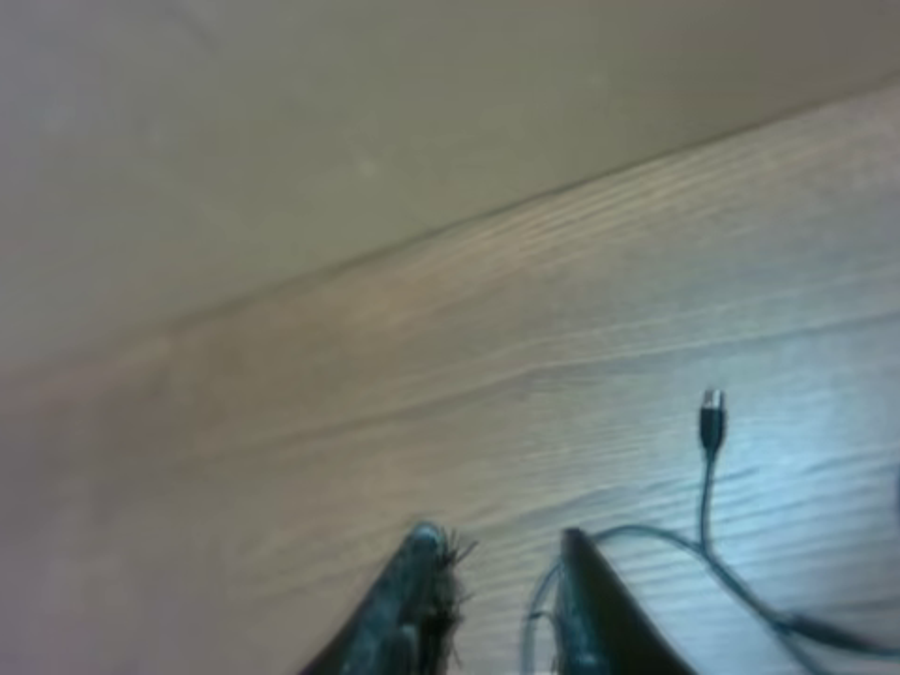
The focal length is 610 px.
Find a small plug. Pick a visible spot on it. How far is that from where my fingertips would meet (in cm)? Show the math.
Where the fingertips would meet: pixel (513, 557), depth ≈ 9.5 cm
Small plug: pixel (713, 413), depth ≈ 42.8 cm
Forward = object depth - fingertip depth = 42.8 - 9.5 = 33.3 cm
Right of the fingertips ≈ 14.0 cm
Down from the fingertips ≈ 2.1 cm
Distance = √(forward² + right² + down²) = √(33.3² + 14.0² + 2.1²) = 36.2 cm
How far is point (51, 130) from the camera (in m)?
0.41
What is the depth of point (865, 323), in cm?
40.2
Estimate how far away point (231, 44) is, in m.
0.36
